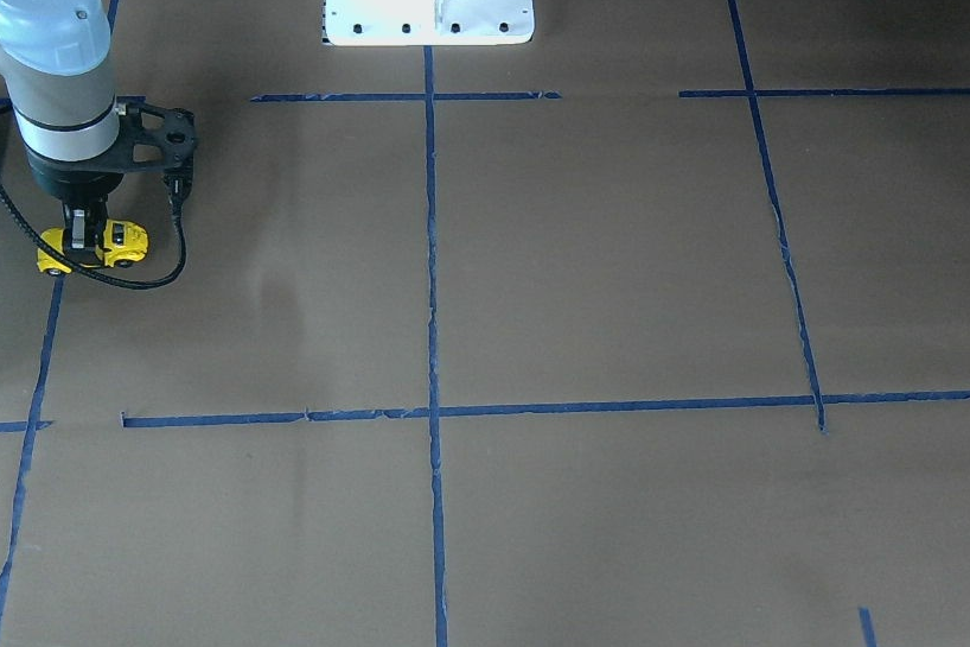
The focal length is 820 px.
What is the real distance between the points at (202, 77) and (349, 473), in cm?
52.5
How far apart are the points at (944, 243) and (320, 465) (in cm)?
73.7
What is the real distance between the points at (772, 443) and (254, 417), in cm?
52.8
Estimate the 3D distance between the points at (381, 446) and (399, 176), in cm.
32.1
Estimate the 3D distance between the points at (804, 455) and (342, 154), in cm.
60.7
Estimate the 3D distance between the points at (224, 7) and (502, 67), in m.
0.361
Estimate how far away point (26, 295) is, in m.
0.869
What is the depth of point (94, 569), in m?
0.757
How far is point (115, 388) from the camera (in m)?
0.828
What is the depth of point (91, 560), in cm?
76.1
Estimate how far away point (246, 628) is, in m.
0.746
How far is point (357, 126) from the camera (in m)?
0.971
